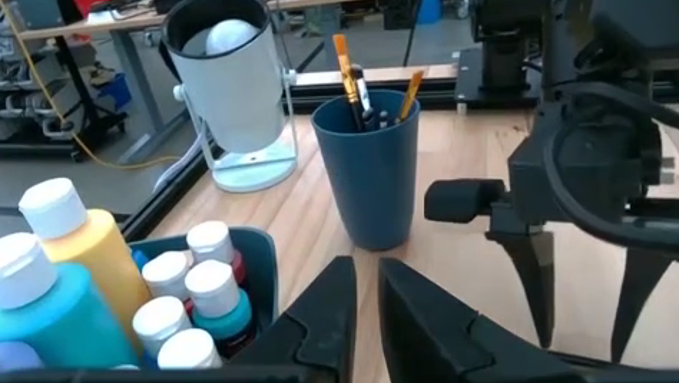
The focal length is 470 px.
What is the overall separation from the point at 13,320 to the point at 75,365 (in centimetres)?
3.3

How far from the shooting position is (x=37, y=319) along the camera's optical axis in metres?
0.19

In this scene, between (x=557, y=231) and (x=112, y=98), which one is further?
(x=112, y=98)

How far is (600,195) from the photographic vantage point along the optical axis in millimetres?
209

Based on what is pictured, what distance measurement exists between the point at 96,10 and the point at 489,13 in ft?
7.68

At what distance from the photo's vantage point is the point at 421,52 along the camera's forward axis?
343.3cm

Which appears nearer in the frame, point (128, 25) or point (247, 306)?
point (247, 306)

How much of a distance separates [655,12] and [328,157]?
231 mm

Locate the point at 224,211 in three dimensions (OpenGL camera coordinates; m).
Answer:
(-0.128, -0.022, -0.507)

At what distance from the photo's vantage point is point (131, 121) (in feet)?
10.23

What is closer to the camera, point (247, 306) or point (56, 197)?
point (56, 197)

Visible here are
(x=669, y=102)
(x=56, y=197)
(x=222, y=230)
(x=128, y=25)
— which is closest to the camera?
(x=56, y=197)

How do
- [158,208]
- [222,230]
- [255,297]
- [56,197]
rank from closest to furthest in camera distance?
[56,197]
[222,230]
[255,297]
[158,208]

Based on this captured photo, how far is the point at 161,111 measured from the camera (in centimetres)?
312.1

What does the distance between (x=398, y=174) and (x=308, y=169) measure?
0.20 m

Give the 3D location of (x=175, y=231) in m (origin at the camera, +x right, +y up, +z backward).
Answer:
(-0.176, -0.043, -0.488)

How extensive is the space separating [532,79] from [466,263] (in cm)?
34.5

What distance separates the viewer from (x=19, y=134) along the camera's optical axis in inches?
109.90

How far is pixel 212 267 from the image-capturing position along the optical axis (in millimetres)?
263

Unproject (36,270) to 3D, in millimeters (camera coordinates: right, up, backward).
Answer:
(-133, -35, -197)

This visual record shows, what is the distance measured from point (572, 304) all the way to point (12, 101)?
3.14 metres

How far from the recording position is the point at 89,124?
277.6 cm

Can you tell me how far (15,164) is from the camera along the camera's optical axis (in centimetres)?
284.2
